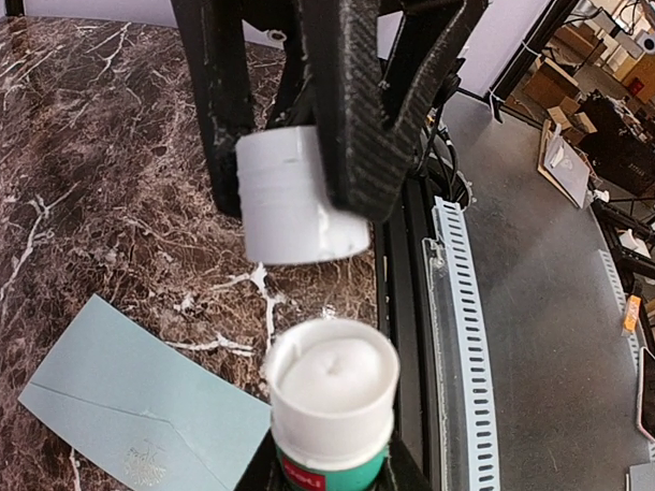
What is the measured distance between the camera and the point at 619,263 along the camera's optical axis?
0.538 m

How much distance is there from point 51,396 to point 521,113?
92.2cm

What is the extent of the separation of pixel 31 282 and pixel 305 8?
31.9 centimetres

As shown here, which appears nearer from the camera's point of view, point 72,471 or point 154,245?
point 72,471

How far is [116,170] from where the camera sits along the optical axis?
32.6 cm

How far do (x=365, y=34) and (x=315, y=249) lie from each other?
3.6 centimetres

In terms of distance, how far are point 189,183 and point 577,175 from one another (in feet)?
2.386

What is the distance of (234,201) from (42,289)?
281 millimetres

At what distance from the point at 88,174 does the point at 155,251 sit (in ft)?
0.392

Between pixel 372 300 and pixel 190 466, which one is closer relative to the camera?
pixel 190 466

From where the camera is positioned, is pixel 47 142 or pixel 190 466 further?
pixel 47 142

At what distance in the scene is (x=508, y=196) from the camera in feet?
1.673

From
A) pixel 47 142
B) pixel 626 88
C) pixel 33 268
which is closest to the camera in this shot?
pixel 33 268

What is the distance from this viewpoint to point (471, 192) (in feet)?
1.567

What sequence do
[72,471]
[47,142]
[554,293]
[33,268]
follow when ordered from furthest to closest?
[554,293] → [47,142] → [33,268] → [72,471]

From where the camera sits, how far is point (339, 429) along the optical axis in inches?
2.00

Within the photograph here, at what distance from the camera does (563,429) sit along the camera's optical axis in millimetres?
323

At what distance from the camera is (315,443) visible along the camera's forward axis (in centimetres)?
5.3

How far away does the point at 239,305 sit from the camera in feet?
0.976

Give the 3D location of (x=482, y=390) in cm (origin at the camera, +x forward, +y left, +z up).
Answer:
(32.1, -15.2, -14.2)

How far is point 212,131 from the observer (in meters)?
0.068

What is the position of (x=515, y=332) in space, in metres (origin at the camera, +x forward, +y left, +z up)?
(0.374, -0.214, -0.098)

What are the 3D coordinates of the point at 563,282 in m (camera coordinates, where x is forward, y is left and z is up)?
(0.451, -0.336, -0.052)
